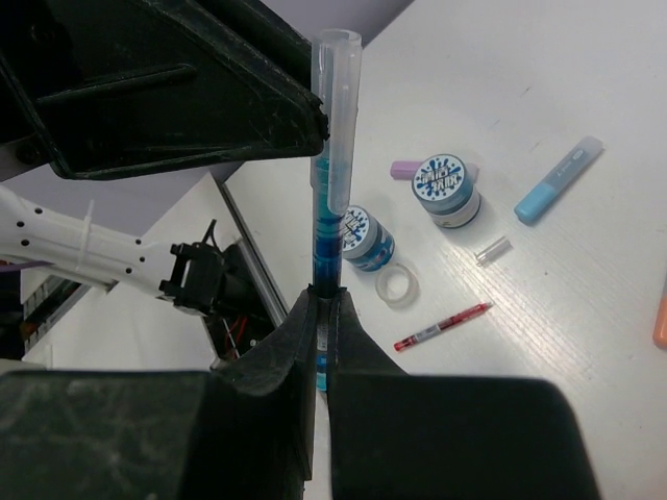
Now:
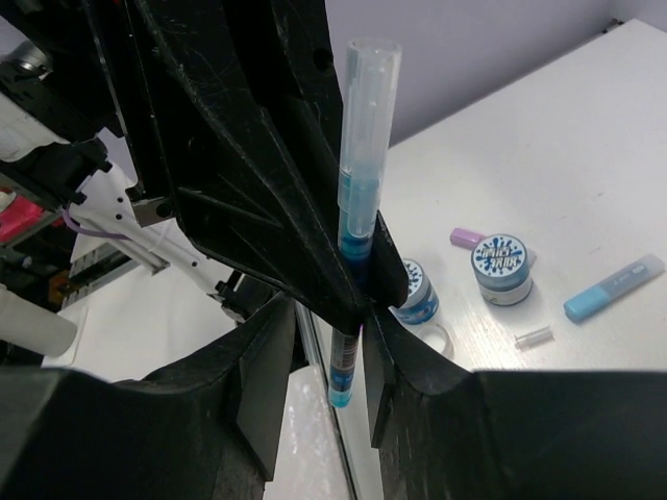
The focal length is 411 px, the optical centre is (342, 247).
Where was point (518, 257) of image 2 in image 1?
[458, 174]
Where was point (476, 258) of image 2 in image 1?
[417, 186]
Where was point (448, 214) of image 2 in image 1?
[384, 149]
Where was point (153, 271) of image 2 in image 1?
[107, 289]
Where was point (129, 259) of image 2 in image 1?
[79, 284]
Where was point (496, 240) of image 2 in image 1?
[433, 162]
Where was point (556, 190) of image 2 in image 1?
[484, 96]
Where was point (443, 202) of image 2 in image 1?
[376, 139]
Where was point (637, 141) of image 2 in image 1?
[552, 24]
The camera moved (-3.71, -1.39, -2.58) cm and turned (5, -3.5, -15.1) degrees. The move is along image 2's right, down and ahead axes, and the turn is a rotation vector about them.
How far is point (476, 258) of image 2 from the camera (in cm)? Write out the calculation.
In image 1: (417, 186)
Lens distortion: small
Corrected for the turn = (417, 186) rotated by (-5, 3.5, 15.1) degrees = (451, 246)
Shift in x = 451 − 476 = -25 px
Pixels from centre = 451 − 342 = 109 px
Depth = (focal length × move right − pixels from centre × move ahead) ÷ shift = (411 × (-3.71) − 109 × (-2.58)) ÷ (-25) = (-1524.81 − (-281.22)) ÷ (-25) = -1243.59 ÷ (-25) = 49.7 cm
